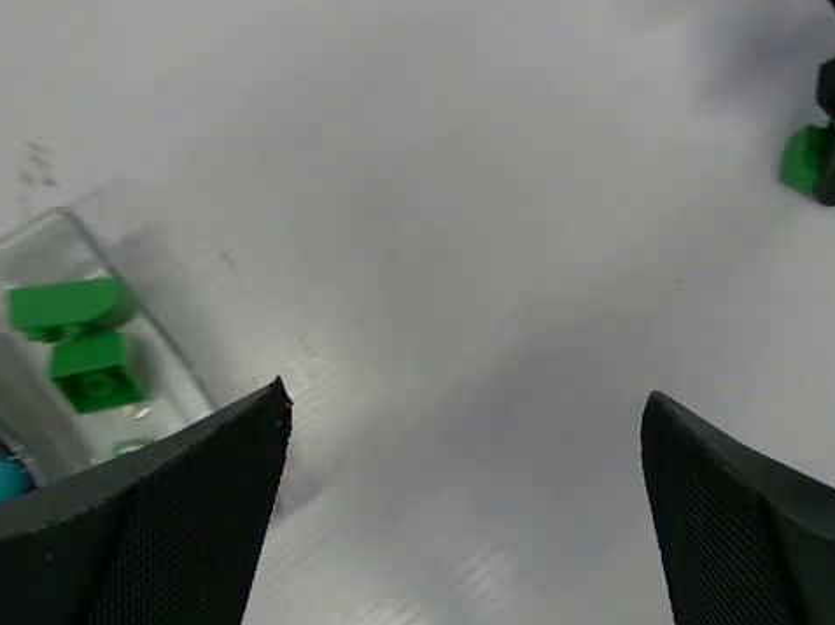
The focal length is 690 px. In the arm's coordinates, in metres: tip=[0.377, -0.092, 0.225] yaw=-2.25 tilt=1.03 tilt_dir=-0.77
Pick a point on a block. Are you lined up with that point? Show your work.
Block: pixel (98, 372)
Going straight down, the gripper lands at: (418, 415)
Offset right in the image: about -0.146 m
Offset up in the image: about 0.016 m
Image right, in the arm's axes = (cos(yaw), sin(yaw)) = (cos(-2.25), sin(-2.25)) = (-0.628, -0.778)
Image up, in the arm's axes = (-sin(yaw), cos(yaw)) = (0.778, -0.628)
Move = offset right * image right + offset up * image up = -0.146 * (-0.628, -0.778) + 0.016 * (0.778, -0.628) = (0.104, 0.104) m
Goal = tip + move = (0.377, -0.092) + (0.104, 0.104) = (0.481, 0.012) m
Length of the move = sqrt(0.104^2 + 0.104^2) = 0.147 m
Lined up (within 0.02 m)? 0.147 >= 0.02, so no
